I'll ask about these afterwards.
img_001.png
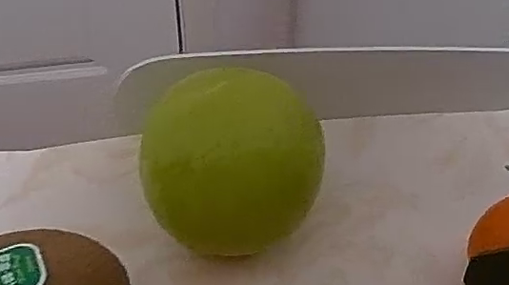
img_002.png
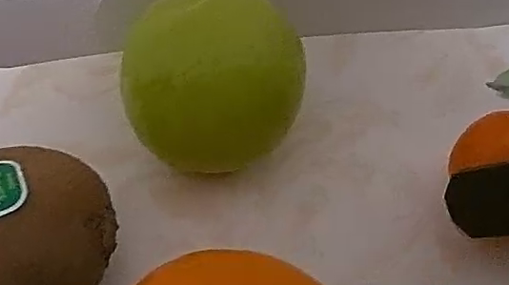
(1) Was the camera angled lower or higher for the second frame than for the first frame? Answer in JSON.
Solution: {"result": "lower"}
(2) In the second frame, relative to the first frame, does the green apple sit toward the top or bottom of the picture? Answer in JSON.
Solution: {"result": "top"}
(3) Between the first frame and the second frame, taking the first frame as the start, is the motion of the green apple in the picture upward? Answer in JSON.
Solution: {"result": "yes"}
